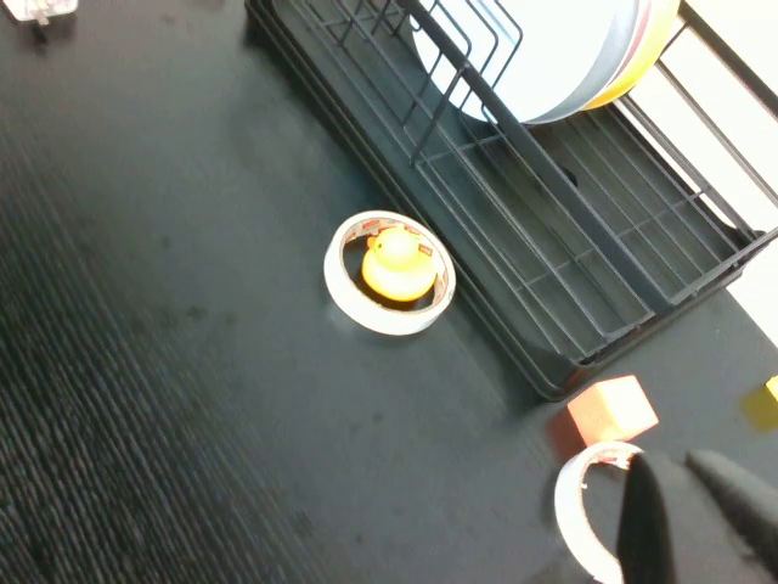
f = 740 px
What distance is the plate at (563,33) from the camera at?
58.9 centimeters

will need to grip the tape roll at (387,321), how wide is it
8.9 centimeters

How far off is the tape roll at (387,321) from whoever took this picture?
49.1 centimeters

